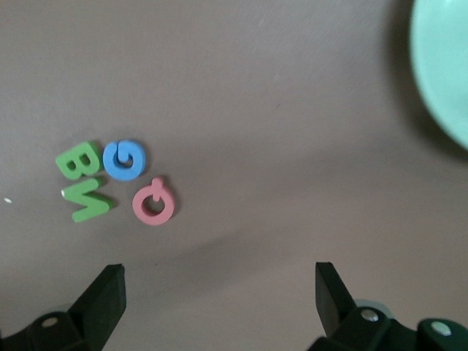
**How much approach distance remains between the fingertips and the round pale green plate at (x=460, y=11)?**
8.9 centimetres

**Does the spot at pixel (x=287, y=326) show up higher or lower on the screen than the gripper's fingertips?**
lower

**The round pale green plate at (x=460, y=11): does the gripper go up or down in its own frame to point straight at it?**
up

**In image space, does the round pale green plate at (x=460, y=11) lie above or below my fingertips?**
above

